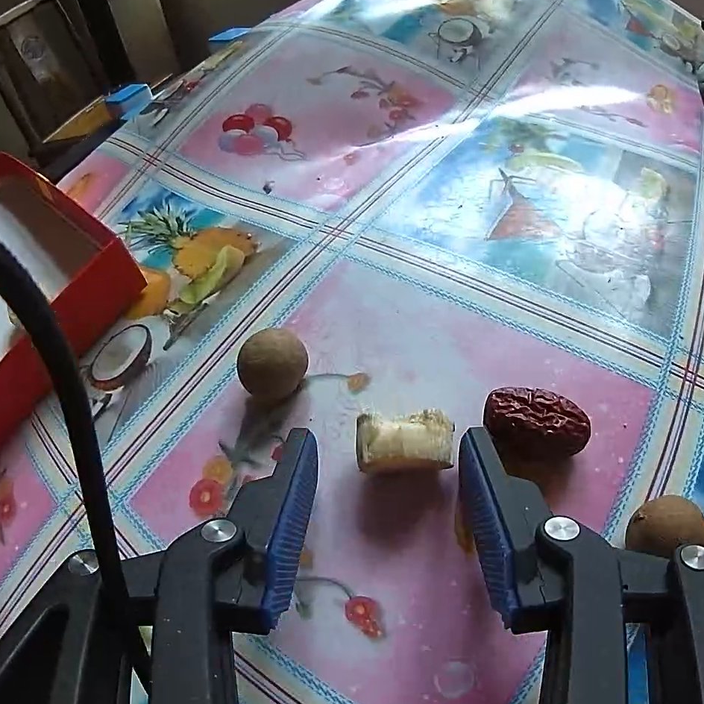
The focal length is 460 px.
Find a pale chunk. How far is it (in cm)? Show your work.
Location: (403, 441)
Endpoints: (356, 443), (454, 439)
Size in pixels = √((454 - 356)² + (443 - 439)²) = 98 px
Actual size ≈ 2.5 cm
Depth = focal length · actual size / size in pixels = 460 · 2.5 / 98 = 11.7 cm
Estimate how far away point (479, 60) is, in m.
0.26
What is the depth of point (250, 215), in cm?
21.2
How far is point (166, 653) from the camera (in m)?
0.05
